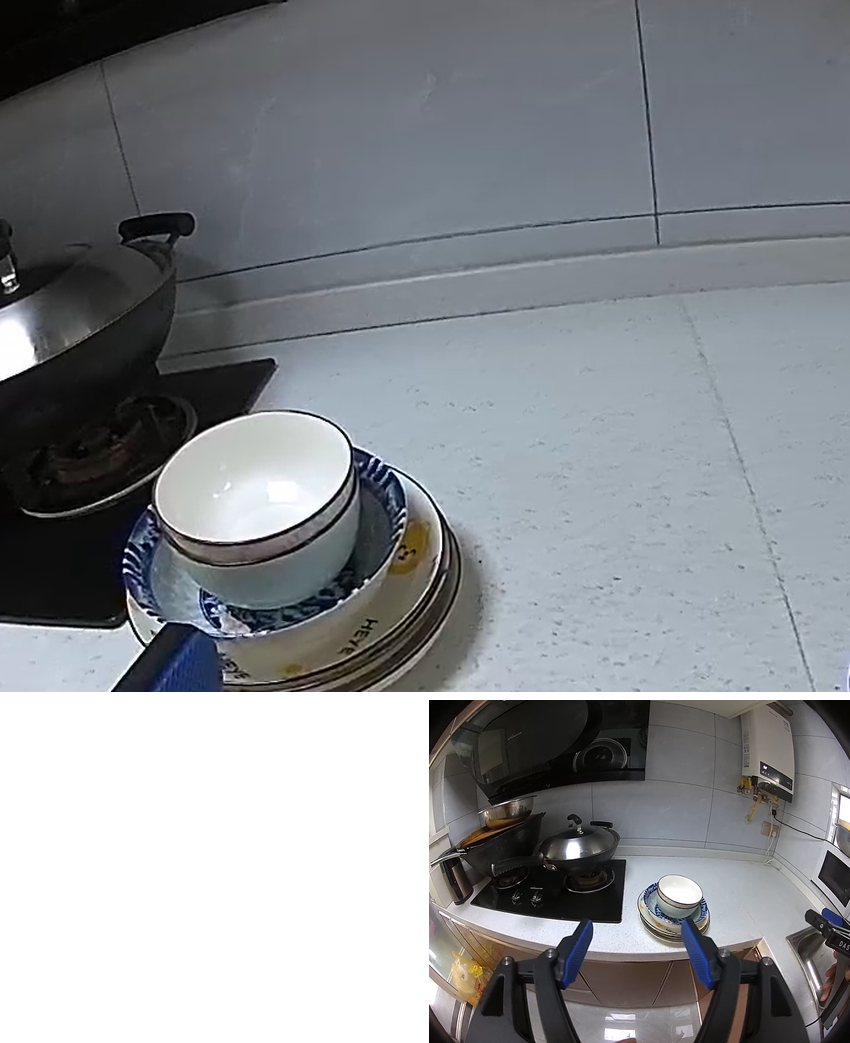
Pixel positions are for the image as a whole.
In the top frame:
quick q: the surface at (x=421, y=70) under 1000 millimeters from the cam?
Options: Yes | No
Yes
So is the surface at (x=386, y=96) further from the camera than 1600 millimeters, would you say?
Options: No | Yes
No
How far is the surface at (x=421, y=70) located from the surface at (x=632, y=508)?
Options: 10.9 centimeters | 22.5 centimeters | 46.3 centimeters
46.3 centimeters
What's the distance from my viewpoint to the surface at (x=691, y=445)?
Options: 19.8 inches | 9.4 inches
19.8 inches
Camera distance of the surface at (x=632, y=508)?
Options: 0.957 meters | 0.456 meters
0.456 meters
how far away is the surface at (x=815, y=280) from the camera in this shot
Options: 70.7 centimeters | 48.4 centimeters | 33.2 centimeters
70.7 centimeters
